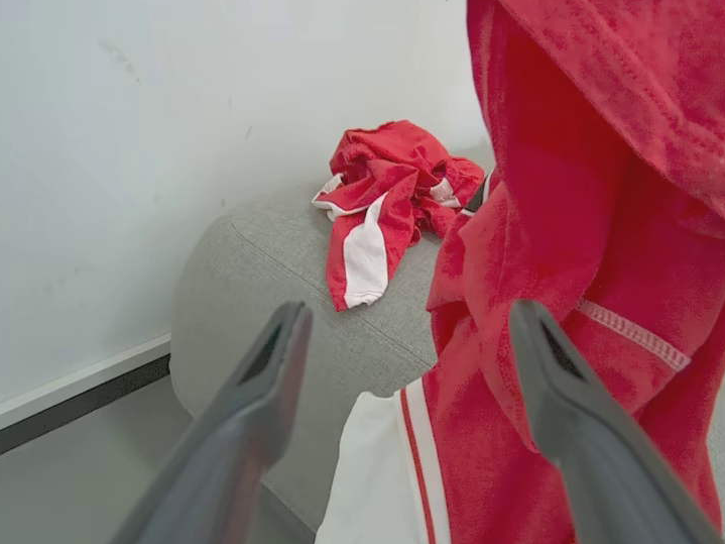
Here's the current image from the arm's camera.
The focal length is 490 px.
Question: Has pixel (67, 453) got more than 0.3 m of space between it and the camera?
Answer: yes

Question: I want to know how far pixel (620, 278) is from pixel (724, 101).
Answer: 0.069 m

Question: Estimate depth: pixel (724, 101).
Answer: 0.125 m

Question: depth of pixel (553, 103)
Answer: 0.157 m

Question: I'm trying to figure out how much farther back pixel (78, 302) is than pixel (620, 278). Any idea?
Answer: 0.401 m

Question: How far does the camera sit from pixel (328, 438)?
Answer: 0.412 m

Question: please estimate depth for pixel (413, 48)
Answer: 0.815 m

